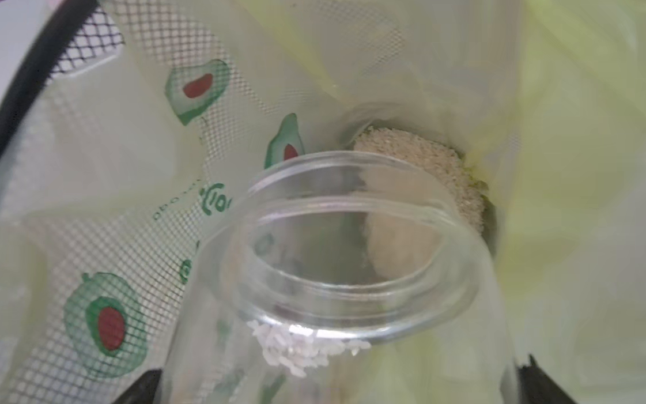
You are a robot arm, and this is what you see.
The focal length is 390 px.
Which is closer to the camera if you compare the point at (15, 142) and the point at (521, 354)?
The point at (15, 142).
Tell me how far into the scene the point at (15, 124) sits, measured from the camera.
~12.6 cm.
Need depth of the point at (463, 172) from the camera.
~31.9 cm.
From the point at (463, 172), how far is the point at (49, 56)?
~28.2 cm.
Give the depth of the point at (23, 76) relative to the camera.
~12.5 cm.
Please tell me whether the point at (49, 56) or the point at (433, 145) is farther from the camera.
The point at (433, 145).
